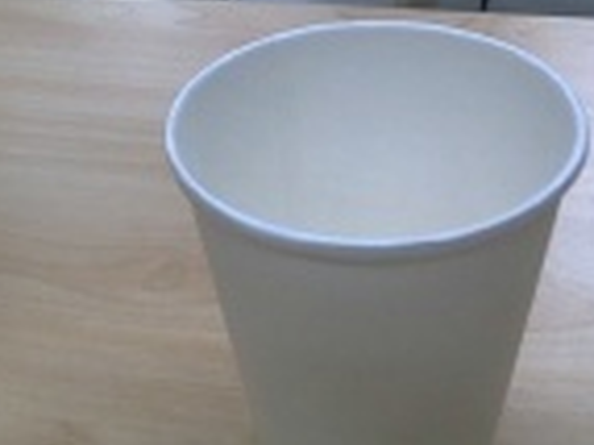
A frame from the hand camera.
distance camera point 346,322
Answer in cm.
14.9 cm.
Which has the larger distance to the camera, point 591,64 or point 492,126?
Point 591,64.
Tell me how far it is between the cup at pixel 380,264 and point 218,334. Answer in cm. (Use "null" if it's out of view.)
11.9 cm.
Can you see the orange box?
No.
